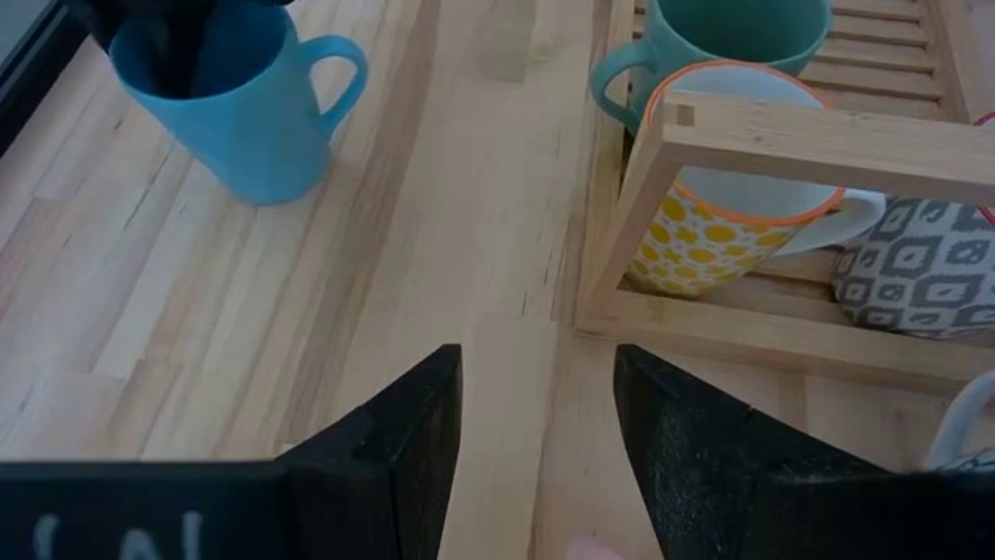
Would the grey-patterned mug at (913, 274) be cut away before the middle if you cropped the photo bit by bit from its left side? no
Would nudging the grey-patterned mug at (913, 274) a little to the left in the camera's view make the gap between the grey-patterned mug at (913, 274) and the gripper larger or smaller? smaller
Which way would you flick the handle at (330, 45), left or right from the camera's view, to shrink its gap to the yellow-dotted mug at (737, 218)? right
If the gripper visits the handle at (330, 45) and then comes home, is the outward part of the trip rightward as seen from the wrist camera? no
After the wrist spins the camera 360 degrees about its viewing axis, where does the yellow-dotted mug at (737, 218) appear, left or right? right
